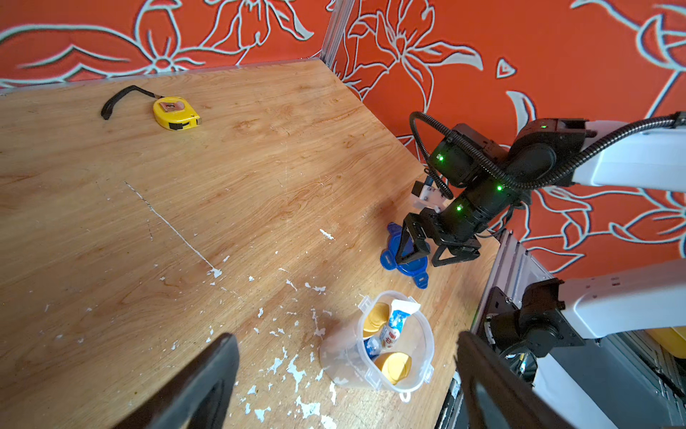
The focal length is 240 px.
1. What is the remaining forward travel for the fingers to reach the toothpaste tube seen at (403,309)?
11.1 cm
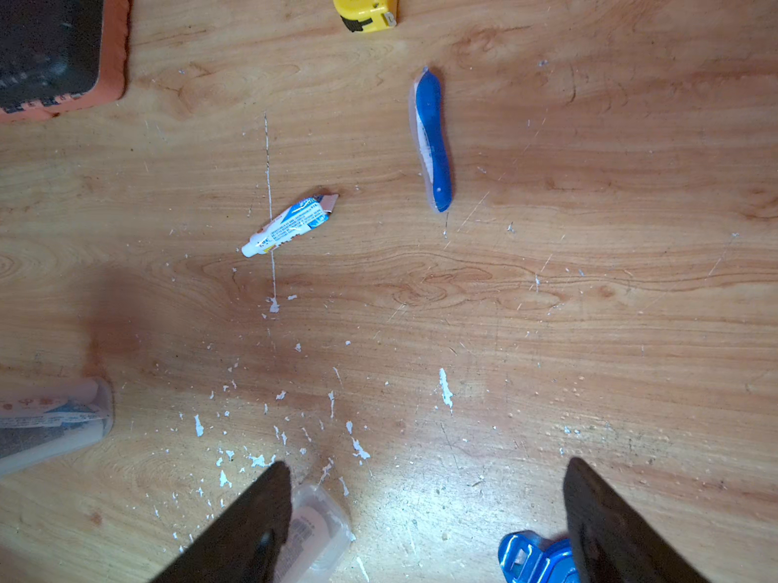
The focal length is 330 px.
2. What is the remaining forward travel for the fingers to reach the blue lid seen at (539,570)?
6.4 cm
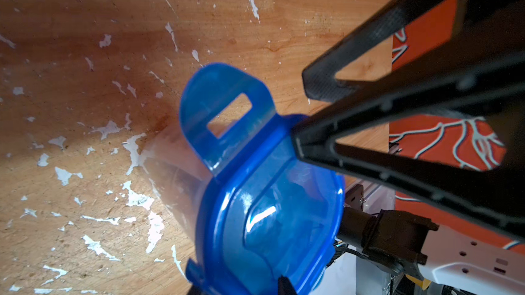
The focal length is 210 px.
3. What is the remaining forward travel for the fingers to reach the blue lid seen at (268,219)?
1.3 cm
